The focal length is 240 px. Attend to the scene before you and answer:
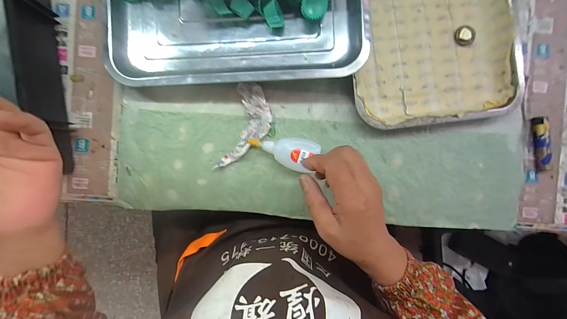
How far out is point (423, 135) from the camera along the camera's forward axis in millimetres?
355

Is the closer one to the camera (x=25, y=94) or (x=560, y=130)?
(x=25, y=94)

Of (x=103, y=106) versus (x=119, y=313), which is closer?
(x=103, y=106)

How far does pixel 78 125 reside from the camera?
0.344m

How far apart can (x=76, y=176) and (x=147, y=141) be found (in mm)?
116

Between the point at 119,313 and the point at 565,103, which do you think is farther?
the point at 119,313

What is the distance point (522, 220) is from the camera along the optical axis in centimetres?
36.6

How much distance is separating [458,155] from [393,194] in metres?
0.114

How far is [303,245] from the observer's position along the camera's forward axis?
31.1 cm

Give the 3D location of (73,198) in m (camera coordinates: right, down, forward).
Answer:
(-0.306, 0.056, 0.348)

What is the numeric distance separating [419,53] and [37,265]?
1.669ft

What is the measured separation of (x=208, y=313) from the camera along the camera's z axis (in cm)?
21.5

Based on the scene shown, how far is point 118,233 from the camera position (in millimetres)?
1120

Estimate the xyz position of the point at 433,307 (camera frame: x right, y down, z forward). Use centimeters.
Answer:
(15.8, 15.6, 25.1)

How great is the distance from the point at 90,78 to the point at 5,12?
4.01 inches

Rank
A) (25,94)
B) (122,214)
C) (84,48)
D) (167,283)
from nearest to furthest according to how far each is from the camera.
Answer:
(25,94) → (84,48) → (167,283) → (122,214)

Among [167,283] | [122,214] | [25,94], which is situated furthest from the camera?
[122,214]

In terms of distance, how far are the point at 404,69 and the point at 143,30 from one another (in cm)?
37.6

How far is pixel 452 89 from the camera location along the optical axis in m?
0.349

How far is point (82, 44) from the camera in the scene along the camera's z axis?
1.128ft

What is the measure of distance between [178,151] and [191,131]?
0.115 ft

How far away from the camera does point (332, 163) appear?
0.810 ft

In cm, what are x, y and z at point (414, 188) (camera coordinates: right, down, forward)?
(19.5, 4.3, 35.7)
